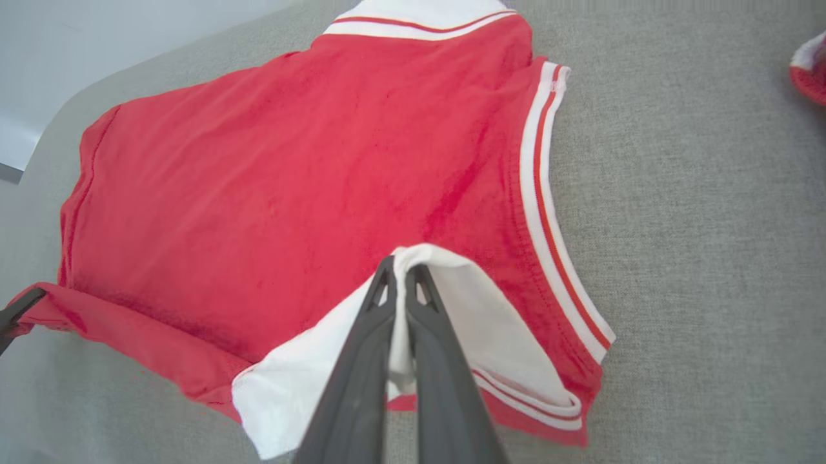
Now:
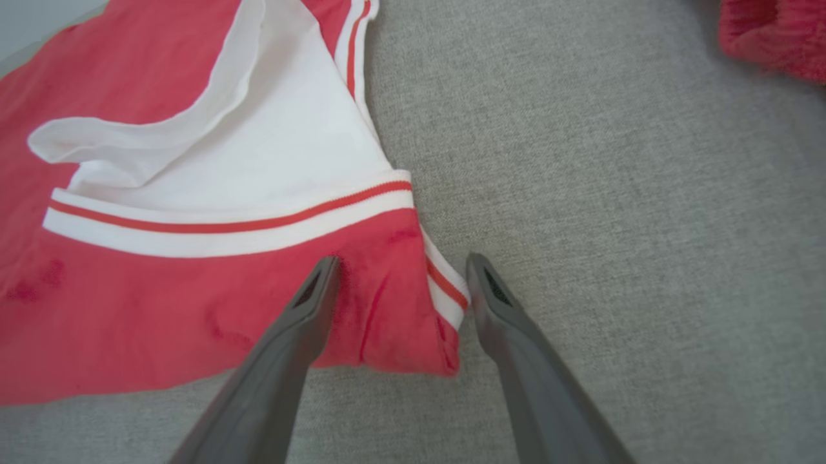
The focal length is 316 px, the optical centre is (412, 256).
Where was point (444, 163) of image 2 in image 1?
[598, 235]
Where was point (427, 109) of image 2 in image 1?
[590, 189]
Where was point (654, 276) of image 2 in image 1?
[743, 350]
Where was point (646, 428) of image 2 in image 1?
[714, 449]
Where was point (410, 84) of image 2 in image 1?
[578, 165]
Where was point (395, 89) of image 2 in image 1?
[565, 167]
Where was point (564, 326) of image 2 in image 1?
[670, 371]
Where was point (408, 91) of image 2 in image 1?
[576, 171]
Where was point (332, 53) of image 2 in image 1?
[520, 131]
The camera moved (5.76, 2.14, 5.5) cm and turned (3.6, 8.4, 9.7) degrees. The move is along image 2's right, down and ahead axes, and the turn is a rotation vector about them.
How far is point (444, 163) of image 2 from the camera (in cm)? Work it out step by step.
Match in image 1: (598, 235)
Lens distortion: small
With the camera's turn undone = (598, 235) rotated by (-3.6, -8.4, -9.7) degrees = (536, 231)
Disparity in x = 536 - 444 = 92 px
Pixels from centre = 536 - 412 = 124 px
Depth = (focal length × move right - pixels from centre × move ahead) / disparity = (316 × 5.76 - 124 × 5.5) / 92 = (1820.16 - 682) / 92 = 1138.16 / 92 = 12.4 cm
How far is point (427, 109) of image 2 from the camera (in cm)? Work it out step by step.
Match in image 1: (590, 189)
Lens distortion: small
With the camera's turn undone = (590, 189) rotated by (-3.6, -8.4, -9.7) degrees = (521, 190)
Disparity in x = 521 - 427 = 94 px
Pixels from centre = 521 - 412 = 109 px
Depth = (focal length × move right - pixels from centre × move ahead) / disparity = (316 × 5.76 - 109 × 5.5) / 94 = (1820.16 - 599.5) / 94 = 1220.66 / 94 = 13.0 cm
